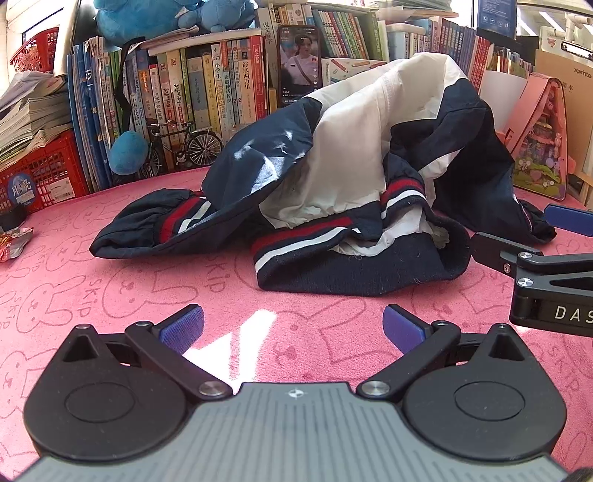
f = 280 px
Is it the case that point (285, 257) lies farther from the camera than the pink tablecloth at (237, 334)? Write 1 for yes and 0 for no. 1
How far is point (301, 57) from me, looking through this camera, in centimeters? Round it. Looks like 43 centimeters.
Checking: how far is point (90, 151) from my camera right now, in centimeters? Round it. 38 centimeters from the camera.
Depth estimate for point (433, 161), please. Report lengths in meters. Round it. I'd say 0.28 meters.
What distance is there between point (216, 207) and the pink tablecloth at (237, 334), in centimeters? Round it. Around 15 centimeters.
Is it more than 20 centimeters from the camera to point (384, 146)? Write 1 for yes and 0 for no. 1
